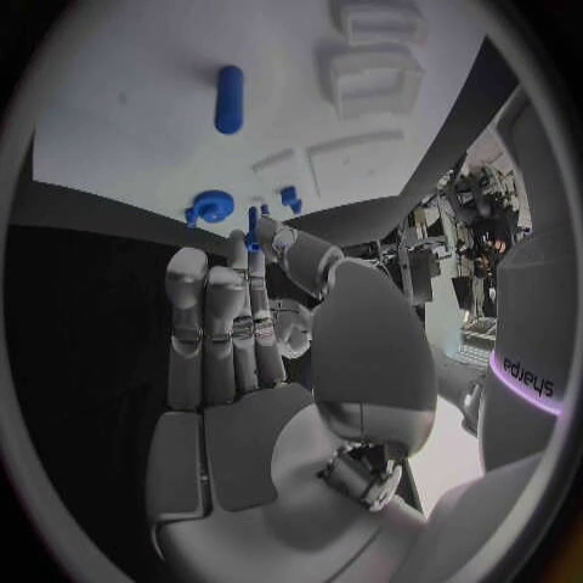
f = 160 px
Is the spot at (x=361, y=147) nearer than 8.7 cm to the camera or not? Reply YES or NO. NO
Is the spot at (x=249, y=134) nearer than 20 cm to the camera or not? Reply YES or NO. YES
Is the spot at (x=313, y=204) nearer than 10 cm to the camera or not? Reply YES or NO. NO
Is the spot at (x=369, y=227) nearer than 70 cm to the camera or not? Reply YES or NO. YES
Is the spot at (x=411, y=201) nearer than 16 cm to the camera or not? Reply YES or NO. NO
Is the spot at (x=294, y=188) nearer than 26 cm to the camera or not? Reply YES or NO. YES
